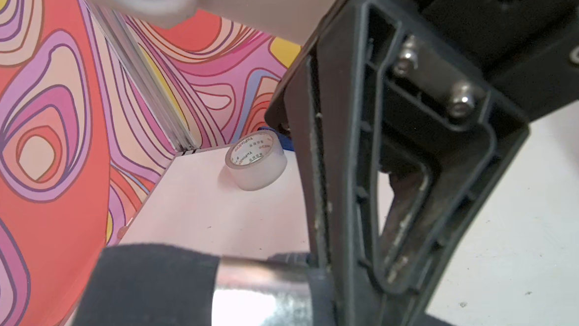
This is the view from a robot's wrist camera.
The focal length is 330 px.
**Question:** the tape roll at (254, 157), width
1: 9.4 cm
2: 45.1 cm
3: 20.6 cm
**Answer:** 1: 9.4 cm

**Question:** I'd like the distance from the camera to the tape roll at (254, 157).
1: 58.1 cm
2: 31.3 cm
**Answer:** 1: 58.1 cm

